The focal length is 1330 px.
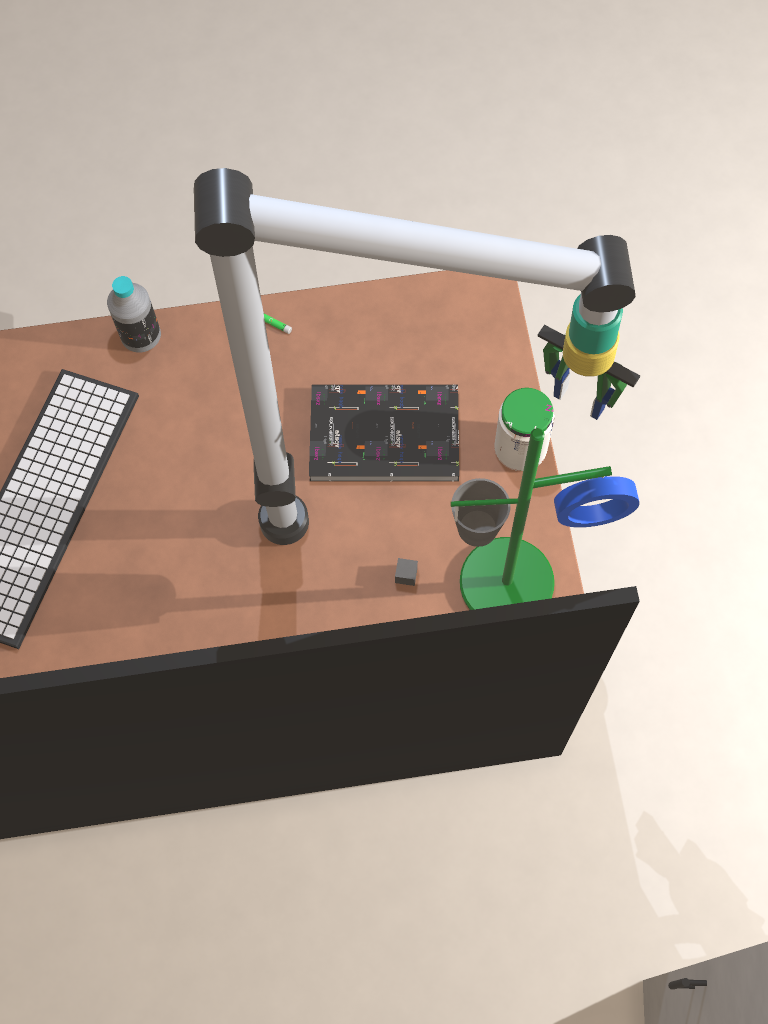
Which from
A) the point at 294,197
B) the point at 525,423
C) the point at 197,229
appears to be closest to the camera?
the point at 197,229

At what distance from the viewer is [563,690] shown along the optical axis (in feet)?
6.566

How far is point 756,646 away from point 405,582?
924 millimetres

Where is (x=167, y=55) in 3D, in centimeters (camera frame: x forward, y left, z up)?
(310.8, 50.6, 106.7)

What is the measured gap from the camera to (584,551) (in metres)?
2.625

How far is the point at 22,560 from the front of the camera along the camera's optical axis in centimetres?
196.0

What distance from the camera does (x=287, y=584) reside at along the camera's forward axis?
1.954m

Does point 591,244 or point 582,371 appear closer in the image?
point 591,244

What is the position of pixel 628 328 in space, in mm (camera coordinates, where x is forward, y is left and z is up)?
(2813, -517, 388)

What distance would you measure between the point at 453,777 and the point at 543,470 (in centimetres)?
72.1

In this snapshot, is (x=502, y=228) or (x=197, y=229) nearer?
(x=197, y=229)

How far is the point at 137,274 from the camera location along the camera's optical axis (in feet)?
9.461

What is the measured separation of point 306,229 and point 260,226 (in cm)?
4.5

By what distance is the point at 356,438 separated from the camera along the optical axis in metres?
2.019

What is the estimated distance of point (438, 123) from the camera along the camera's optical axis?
302.1 centimetres

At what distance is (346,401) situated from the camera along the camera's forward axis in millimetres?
2042

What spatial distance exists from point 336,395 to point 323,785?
30.18 inches
